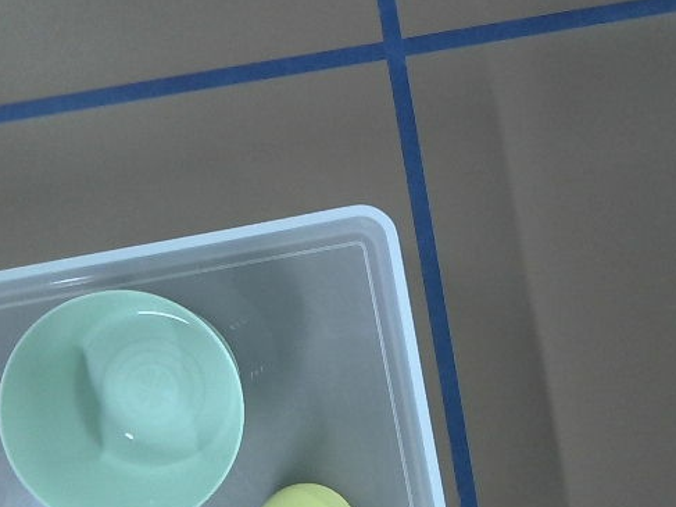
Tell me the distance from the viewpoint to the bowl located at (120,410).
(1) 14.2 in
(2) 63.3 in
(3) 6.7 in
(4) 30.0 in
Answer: (1)
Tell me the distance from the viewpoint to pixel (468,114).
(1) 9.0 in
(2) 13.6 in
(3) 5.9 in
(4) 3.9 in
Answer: (2)
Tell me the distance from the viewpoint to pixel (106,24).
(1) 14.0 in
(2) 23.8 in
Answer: (1)
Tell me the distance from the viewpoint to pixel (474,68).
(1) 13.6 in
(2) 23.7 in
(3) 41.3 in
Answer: (1)
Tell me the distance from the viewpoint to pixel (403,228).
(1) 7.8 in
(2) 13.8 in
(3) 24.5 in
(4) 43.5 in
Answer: (2)
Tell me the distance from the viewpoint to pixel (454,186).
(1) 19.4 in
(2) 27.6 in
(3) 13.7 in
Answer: (3)
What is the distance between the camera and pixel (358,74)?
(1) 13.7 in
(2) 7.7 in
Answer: (1)
